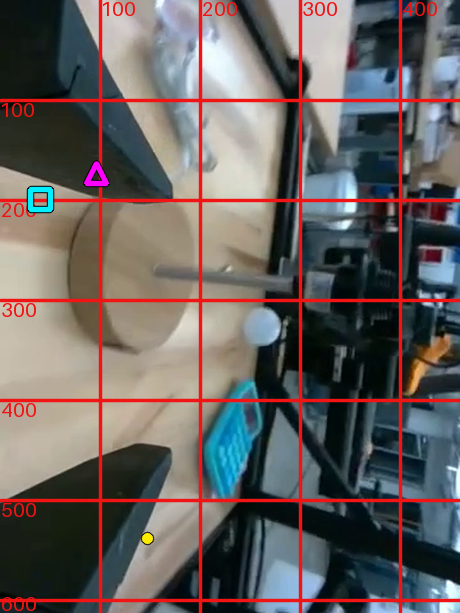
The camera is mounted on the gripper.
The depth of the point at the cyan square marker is 10.9 in.
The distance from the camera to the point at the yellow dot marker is 18.5 in.
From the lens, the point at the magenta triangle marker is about 3.3 in away.
